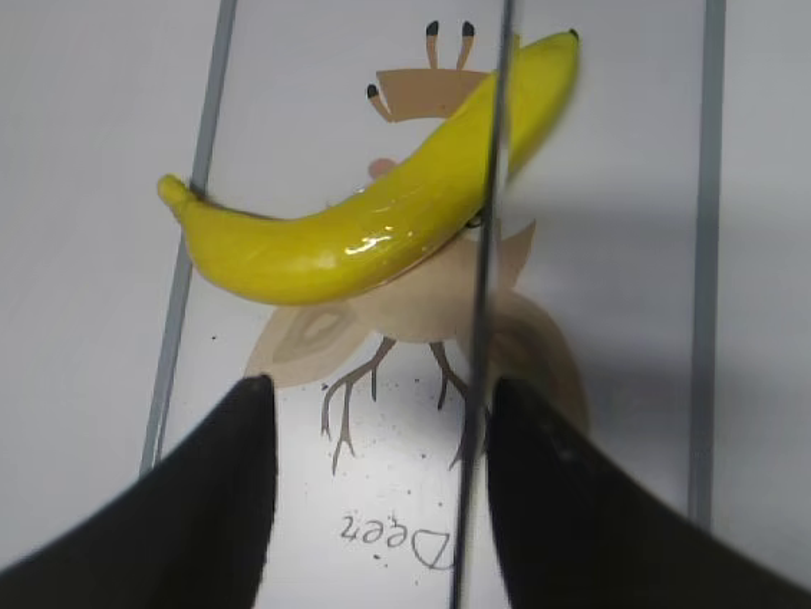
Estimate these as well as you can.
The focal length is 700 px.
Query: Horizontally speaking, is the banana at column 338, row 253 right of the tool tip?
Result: No
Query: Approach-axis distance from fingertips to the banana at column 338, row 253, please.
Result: That'd be 14.5 centimetres.
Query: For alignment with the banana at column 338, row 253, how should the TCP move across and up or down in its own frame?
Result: Shift 1.4 centimetres to the left and 2.4 centimetres down.
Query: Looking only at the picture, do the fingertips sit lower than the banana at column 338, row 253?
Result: Yes.
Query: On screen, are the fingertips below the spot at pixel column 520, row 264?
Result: Yes.
